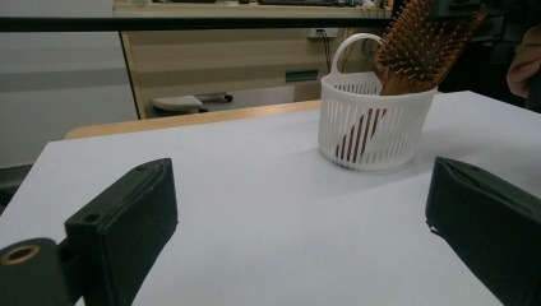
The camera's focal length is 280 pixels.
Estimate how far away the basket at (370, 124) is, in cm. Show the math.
Physical size ~ 12.2 cm
Edges: (322, 87), (423, 122)
Size in pixels = sqrt((423 - 322)**2 + (122 - 87)**2) = 107 px
Depth = focal length * physical size / size in pixels = 280 * 12.2 / 107 = 31.9 cm
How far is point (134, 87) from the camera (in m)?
1.292
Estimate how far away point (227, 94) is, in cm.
220.1
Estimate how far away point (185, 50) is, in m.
1.312
